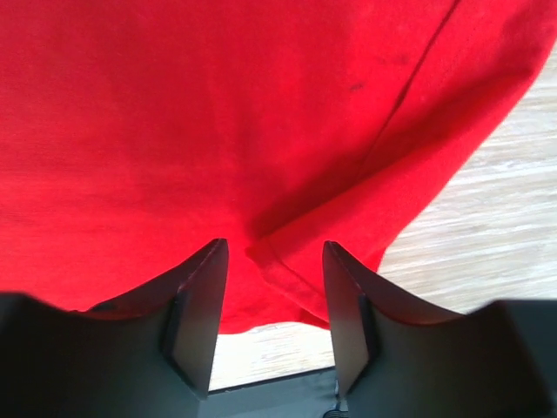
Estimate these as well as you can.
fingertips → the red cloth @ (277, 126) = 5.7 centimetres.
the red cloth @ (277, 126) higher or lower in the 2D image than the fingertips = Higher.
